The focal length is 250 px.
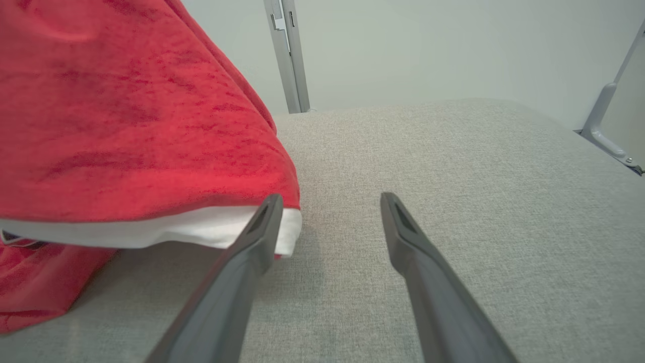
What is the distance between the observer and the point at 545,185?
0.220m

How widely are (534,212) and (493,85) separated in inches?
24.60

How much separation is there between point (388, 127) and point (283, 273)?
9.33 inches

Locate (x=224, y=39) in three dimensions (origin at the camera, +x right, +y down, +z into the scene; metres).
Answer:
(-0.245, -0.353, 0.615)

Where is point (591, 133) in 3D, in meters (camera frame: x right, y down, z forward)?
(0.818, -0.142, 0.719)

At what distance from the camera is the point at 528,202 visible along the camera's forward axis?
206 millimetres

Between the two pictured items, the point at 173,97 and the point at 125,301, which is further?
the point at 125,301

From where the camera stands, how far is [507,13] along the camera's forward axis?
1.858 ft

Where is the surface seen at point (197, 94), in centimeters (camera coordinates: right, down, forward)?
(-6.5, -4.5, 12.8)

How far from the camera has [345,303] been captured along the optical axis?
0.517ft

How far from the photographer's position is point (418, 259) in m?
0.070

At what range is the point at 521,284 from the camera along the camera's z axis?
15.6cm

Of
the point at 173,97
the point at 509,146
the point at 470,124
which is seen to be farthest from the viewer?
the point at 470,124

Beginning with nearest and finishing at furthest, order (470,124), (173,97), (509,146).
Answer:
(173,97)
(509,146)
(470,124)

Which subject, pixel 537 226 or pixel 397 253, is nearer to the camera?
pixel 397 253

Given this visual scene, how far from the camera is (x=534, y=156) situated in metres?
0.256

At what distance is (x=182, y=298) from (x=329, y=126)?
26.5cm

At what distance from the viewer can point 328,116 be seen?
0.390 m

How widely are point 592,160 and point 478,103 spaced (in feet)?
0.557

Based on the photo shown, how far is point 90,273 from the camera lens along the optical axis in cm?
18.8

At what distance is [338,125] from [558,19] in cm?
66.0

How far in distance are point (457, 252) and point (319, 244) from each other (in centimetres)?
10.0
